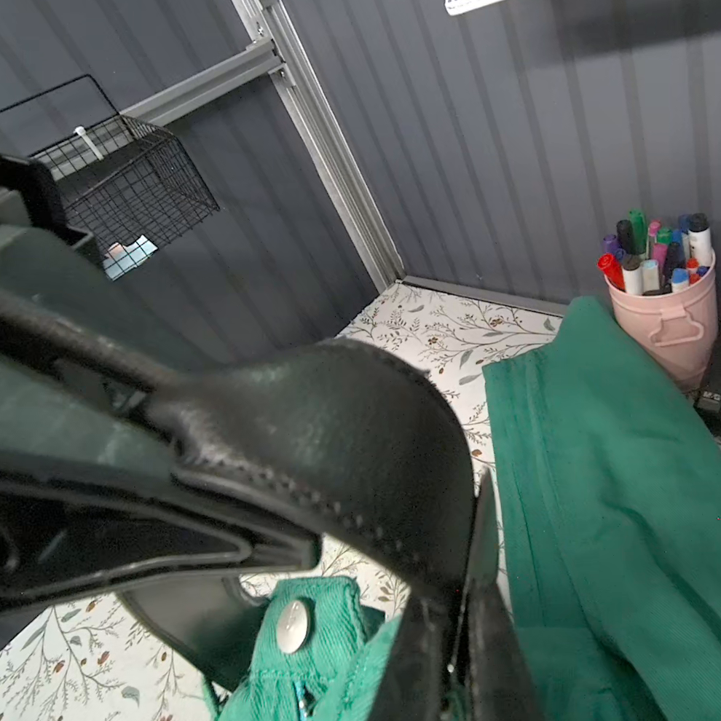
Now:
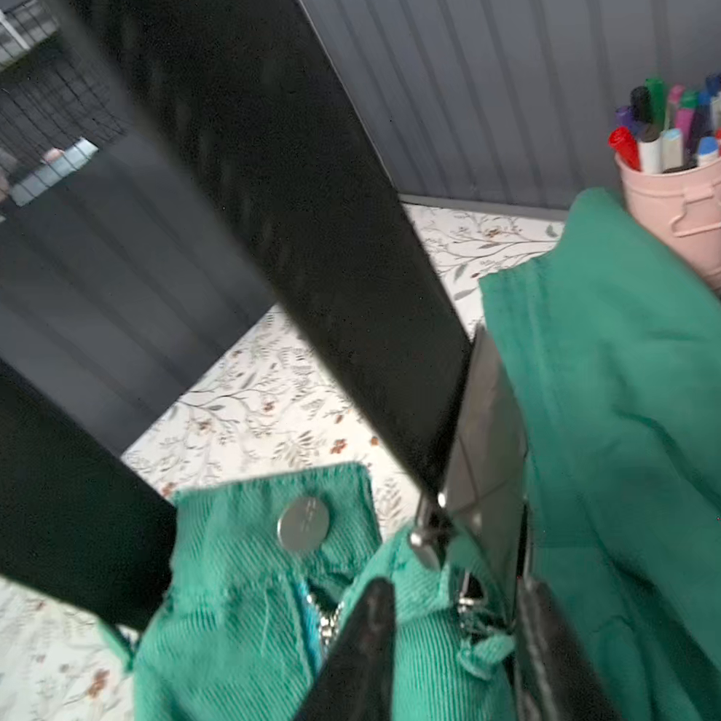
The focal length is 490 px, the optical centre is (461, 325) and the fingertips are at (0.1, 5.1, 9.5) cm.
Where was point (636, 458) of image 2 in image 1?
[619, 545]
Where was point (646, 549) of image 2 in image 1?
[624, 630]
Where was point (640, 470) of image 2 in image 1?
[622, 556]
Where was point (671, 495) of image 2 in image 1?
[647, 581]
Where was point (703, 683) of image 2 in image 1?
out of view
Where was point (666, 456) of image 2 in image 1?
[643, 545]
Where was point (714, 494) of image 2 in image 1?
[683, 582]
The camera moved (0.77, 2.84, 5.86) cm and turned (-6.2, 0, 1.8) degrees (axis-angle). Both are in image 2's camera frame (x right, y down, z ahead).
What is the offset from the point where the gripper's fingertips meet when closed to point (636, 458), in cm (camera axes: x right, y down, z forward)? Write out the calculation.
Match in image 1: (619, 545)
Lens distortion: small, but non-square pixels can throw off triangulation
Depth by eye ≈ 31.8 cm
Right of the camera ≈ 11.4 cm
Down from the camera ≈ 8.1 cm
From the fingertips = (right, down, depth) - fingertips = (11.4, 8.1, 31.8) - (0.1, 5.1, 9.5) = (11.3, 3.0, 22.3) cm
Is that point where the fingertips would close? no
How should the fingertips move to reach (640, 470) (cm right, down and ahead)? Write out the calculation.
Match in image 1: (622, 556)
Lens distortion: small, but non-square pixels can throw off triangulation
Depth by eye ≈ 31.1 cm
Right of the camera ≈ 11.4 cm
Down from the camera ≈ 8.6 cm
From the fingertips = (right, down, depth) - fingertips = (11.4, 8.6, 31.1) - (0.1, 5.1, 9.5) = (11.3, 3.5, 21.6) cm
Is that point where the fingertips would close? no
